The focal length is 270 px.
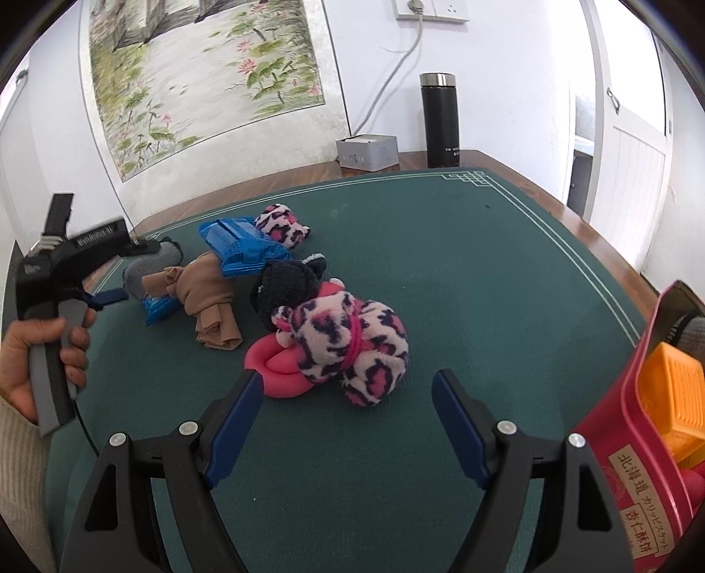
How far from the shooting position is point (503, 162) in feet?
1.87

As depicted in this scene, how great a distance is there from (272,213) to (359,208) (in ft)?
0.46

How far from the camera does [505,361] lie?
0.15m

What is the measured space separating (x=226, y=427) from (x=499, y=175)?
52.9 centimetres

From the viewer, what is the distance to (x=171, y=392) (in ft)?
0.56

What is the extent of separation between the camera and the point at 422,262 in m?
0.24

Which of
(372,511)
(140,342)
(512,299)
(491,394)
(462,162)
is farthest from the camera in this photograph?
(462,162)

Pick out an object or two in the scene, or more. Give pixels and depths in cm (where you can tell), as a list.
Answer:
- leopard sock (353,342): 12.8 cm
- red tin (635,450)

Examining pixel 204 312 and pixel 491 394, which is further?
pixel 204 312

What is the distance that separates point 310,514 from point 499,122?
2.630 feet

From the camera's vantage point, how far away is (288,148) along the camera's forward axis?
0.57m

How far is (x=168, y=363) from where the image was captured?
0.629ft

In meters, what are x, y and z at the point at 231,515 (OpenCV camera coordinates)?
(-0.063, 0.117, 0.103)

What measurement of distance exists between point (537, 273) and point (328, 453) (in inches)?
8.80

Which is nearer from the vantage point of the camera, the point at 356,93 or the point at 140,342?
the point at 140,342

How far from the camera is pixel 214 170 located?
1.928 ft

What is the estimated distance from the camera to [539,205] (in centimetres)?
29.4

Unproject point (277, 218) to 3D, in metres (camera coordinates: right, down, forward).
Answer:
(-0.065, -0.077, 0.241)
